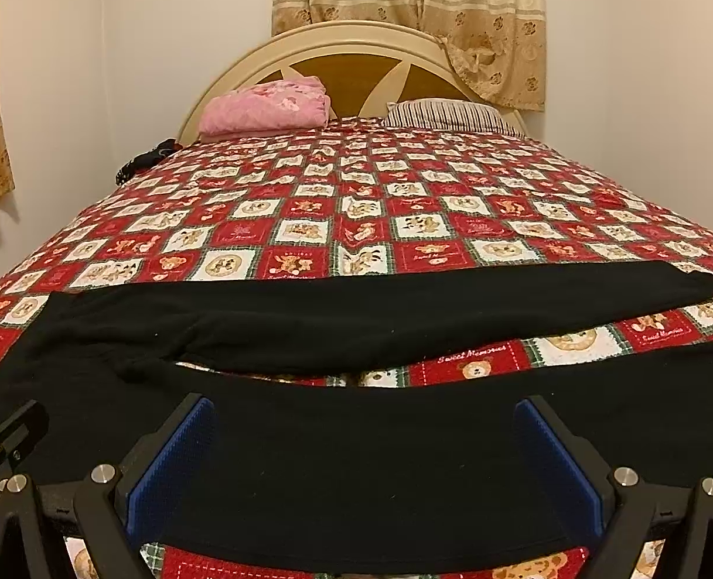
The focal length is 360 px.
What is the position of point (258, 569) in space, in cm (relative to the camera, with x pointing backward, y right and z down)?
(-15.6, -5.8, 16.2)

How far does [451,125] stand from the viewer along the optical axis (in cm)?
142.1

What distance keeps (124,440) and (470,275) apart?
367 mm

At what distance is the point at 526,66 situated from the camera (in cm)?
152.0

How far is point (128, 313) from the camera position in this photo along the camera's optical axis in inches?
14.05

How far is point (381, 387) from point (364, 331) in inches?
2.48

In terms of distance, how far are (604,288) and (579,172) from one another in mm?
798

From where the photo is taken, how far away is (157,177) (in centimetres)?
95.4

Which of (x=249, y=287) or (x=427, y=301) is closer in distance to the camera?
(x=427, y=301)

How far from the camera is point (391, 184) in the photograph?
0.730 m

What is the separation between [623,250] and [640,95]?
67.93 inches

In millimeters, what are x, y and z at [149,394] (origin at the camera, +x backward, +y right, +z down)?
(-255, -172, 86)

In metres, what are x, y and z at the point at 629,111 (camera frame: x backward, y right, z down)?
(-1.417, 1.539, -1.017)

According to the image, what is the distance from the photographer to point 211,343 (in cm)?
30.2

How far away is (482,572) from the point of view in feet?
0.472

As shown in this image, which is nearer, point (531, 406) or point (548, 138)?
point (531, 406)

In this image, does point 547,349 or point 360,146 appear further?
point 360,146

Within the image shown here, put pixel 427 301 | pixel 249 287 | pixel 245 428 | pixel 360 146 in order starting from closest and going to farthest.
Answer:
pixel 245 428 → pixel 427 301 → pixel 249 287 → pixel 360 146

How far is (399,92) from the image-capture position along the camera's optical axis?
1.668 metres

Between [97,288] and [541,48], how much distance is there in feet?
7.134

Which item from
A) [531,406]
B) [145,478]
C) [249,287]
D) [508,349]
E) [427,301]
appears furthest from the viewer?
[249,287]

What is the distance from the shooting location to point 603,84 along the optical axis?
1.519m

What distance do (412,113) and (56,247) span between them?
4.706ft
